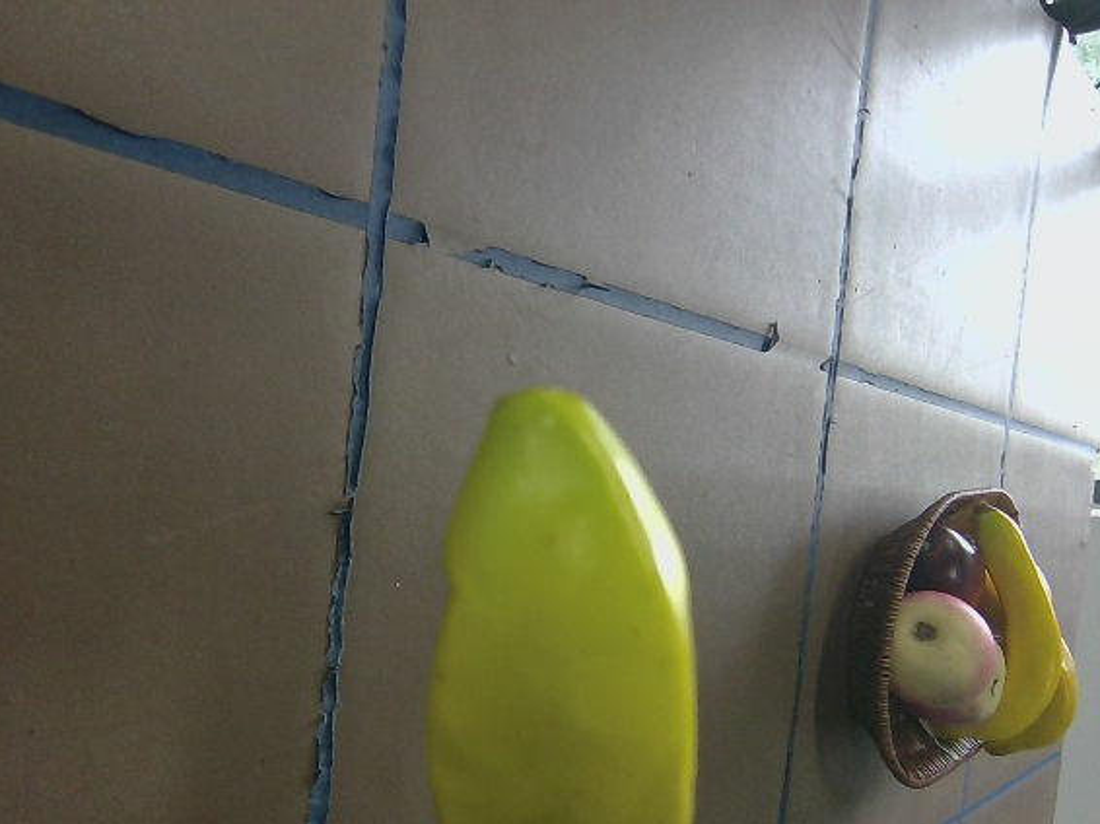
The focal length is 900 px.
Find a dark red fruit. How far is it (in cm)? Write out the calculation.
Position in the image: (951, 562)
Edge pixels: (944, 592), (958, 533)
Size in pixels = √((958 - 944)² + (592 - 533)²) = 61 px
Physical size ≈ 4.4 cm
Depth = focal length · physical size / size in pixels = 900 · 4.4 / 61 = 64.9 cm
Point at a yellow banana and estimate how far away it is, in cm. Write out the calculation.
Position in the image: (562, 694)
Edge pixels: (436, 660), (692, 660)
Size in pixels = 692 - 436 = 256 px
Physical size ≈ 3.4 cm
Depth = focal length · physical size / size in pixels = 900 · 3.4 / 256 = 12.0 cm
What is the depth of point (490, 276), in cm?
38.6
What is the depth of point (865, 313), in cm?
64.6
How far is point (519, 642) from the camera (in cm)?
11.8
